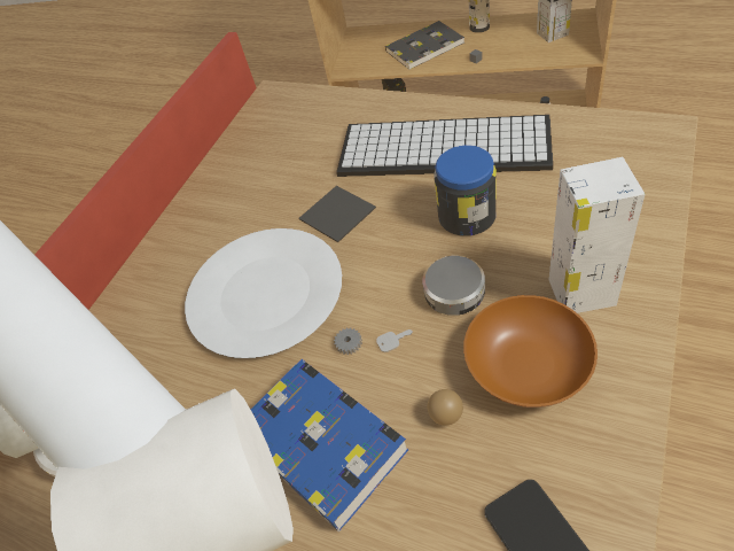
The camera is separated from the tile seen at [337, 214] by 0.99 meters.
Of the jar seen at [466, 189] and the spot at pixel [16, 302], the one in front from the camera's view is the spot at pixel [16, 302].
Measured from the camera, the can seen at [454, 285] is 0.83 meters away.
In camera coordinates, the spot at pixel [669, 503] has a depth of 1.32 meters.
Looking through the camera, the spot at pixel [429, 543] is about 0.66 meters away.
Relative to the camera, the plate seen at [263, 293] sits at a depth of 0.91 meters.
